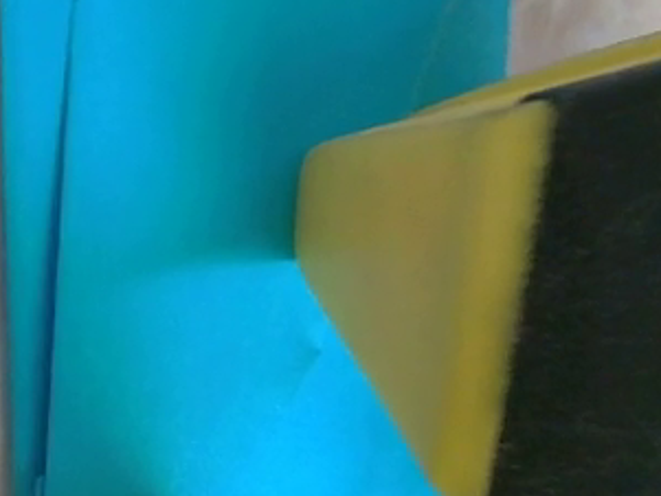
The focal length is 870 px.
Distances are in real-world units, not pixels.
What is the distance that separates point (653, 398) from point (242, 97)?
54 millimetres

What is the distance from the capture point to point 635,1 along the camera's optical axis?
0.176 metres

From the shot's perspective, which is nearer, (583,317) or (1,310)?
(583,317)

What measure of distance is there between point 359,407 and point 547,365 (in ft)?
0.190

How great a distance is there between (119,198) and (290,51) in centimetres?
2.8

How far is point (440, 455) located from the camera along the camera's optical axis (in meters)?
0.068

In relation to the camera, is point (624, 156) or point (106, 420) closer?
point (624, 156)

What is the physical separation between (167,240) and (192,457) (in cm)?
2.5

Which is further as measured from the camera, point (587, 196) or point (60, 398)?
point (60, 398)

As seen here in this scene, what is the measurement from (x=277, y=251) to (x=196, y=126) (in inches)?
0.78

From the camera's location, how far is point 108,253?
86mm

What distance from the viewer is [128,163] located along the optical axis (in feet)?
0.283

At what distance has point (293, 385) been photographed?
0.352ft

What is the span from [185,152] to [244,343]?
0.024 meters

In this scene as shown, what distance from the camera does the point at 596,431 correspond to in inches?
2.44

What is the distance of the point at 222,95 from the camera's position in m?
0.094

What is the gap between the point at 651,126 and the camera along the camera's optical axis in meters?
0.056

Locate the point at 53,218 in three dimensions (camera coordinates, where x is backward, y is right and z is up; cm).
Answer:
(-8.1, -2.7, 0.3)

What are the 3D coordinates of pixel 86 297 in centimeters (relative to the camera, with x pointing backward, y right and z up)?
(-8.5, -2.5, -0.5)

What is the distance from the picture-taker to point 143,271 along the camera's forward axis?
0.089 meters

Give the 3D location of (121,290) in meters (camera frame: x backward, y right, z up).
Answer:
(-0.088, -0.022, -0.004)
